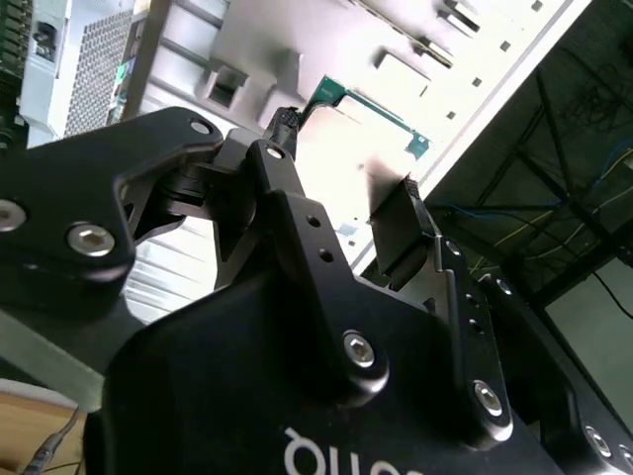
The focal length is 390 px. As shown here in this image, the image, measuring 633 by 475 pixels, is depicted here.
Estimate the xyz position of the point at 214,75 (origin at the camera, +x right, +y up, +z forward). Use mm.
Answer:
(-89, 142, 346)

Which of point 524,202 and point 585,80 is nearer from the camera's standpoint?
point 585,80

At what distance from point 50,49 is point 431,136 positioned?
354 millimetres

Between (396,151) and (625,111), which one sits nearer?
(396,151)

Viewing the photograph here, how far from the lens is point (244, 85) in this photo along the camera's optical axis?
1.262ft

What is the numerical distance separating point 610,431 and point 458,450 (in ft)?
0.163

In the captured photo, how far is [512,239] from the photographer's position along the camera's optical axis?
155.2cm

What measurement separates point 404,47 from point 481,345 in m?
0.353

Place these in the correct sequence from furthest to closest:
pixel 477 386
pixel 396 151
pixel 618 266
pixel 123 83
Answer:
pixel 618 266 → pixel 123 83 → pixel 396 151 → pixel 477 386

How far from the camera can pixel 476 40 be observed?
370mm

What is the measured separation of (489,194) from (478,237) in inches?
8.12

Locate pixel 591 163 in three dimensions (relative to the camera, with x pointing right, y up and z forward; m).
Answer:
(0.977, 0.255, 1.365)

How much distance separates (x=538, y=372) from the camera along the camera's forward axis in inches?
4.12

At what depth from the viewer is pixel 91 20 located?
236 mm

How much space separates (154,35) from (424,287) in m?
0.351

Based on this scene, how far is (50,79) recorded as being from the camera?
225mm

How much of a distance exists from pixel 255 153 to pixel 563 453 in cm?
10.5

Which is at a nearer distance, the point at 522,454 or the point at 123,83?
the point at 522,454

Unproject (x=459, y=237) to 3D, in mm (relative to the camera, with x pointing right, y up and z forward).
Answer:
(564, -3, 1524)

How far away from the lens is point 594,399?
0.327ft

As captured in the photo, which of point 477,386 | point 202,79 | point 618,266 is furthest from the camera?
point 618,266

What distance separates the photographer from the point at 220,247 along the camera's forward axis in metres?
0.113

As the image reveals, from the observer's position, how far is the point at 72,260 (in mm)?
59
